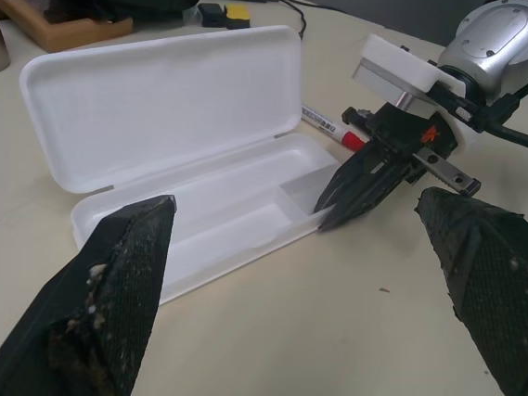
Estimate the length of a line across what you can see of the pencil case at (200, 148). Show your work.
Actual span ≈ 20.3 cm
Endpoints: (67, 190), (300, 118)
Apparent span = √((300 - 67)² + (190 - 118)²) = 244 px
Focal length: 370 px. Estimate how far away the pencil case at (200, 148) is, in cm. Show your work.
Depth = focal length × actual span / apparent span = 370 × 20.3 / 244 = 30.8 cm
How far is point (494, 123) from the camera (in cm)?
21.3
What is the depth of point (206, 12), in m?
0.55
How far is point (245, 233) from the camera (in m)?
0.26
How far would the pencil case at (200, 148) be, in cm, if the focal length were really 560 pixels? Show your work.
Depth = focal length × actual span / apparent span = 560 × 20.3 / 244 = 46.6 cm
